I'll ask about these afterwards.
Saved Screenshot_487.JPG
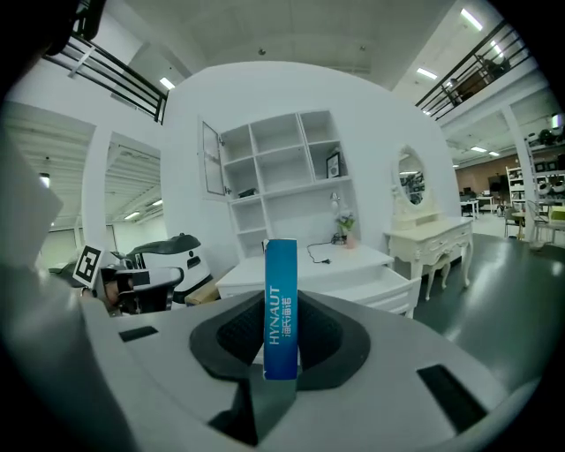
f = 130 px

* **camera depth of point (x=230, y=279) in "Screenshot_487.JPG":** 74 cm
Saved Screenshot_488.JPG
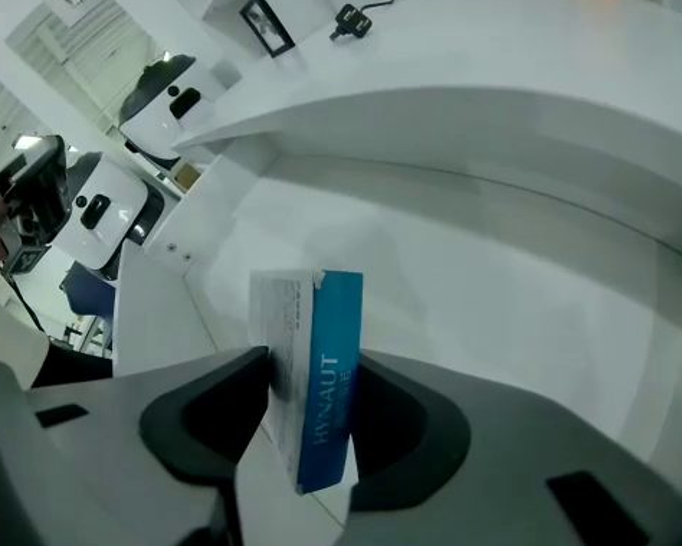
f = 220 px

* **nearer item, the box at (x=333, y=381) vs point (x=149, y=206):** the box at (x=333, y=381)
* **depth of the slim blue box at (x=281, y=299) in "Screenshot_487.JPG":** 9 cm
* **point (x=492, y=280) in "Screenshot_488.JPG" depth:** 14 cm
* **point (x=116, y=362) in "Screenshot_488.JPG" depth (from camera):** 10 cm
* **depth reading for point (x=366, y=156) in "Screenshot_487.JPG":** 107 cm
